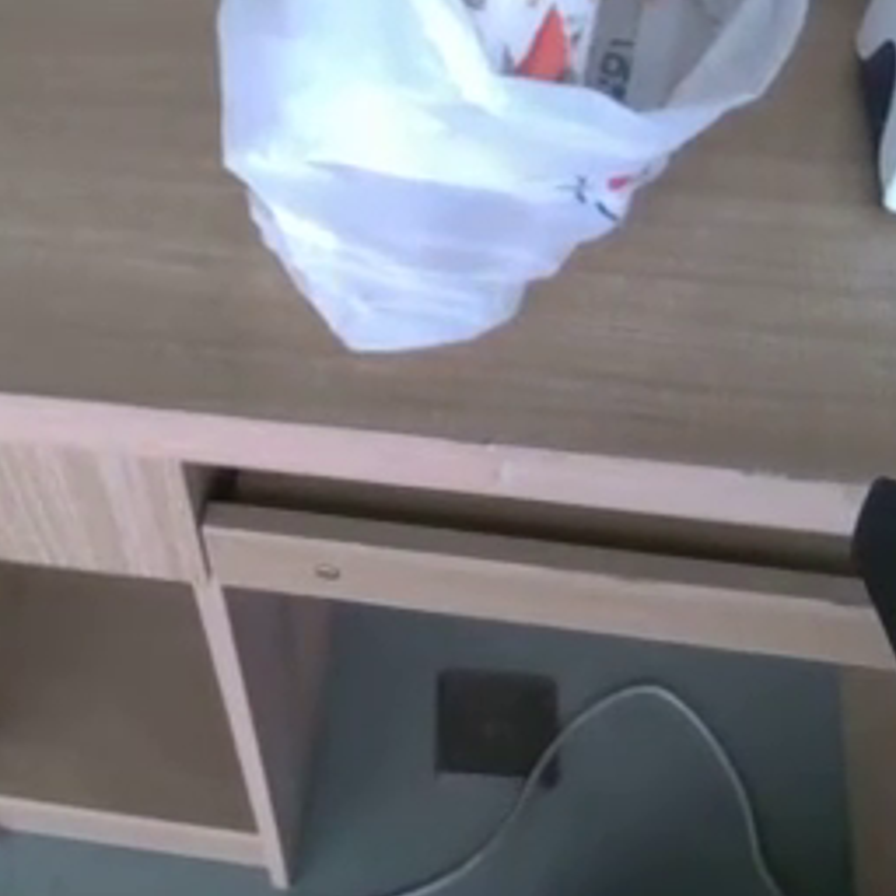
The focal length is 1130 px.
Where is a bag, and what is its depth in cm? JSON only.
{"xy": [407, 169], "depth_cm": 35.1}
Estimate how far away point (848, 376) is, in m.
0.411
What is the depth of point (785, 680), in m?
1.120
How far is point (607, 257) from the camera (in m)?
0.445
